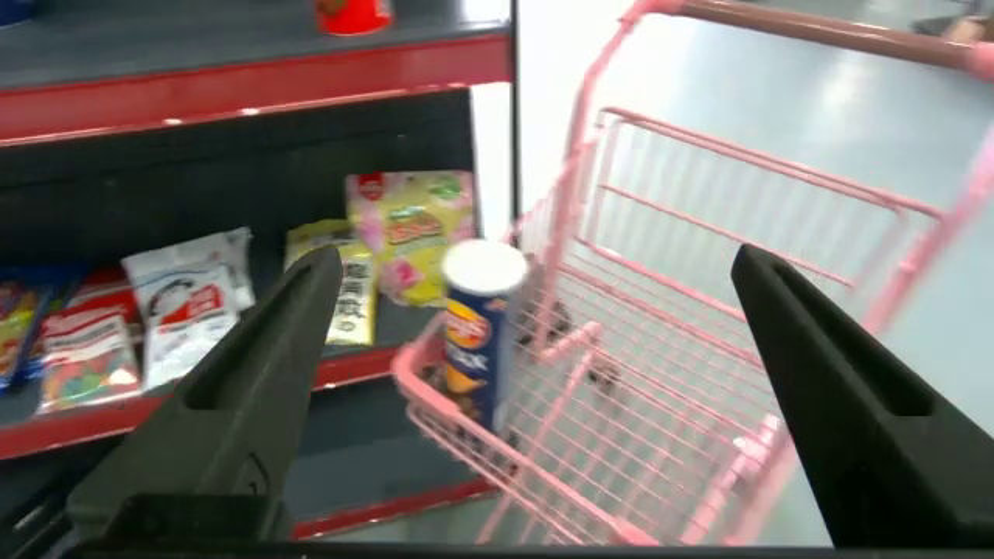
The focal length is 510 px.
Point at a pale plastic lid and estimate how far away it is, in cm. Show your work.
Location: (485, 266)
Edges: (441, 267), (527, 267)
Span in the image = 527 − 441 = 86 px
Physical span ≈ 6.6 cm
Depth = focal length × physical span ÷ span in the image = 510 × 6.6 ÷ 86 = 39.1 cm
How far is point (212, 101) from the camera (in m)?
0.425
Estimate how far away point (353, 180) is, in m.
0.695
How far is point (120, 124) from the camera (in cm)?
41.8
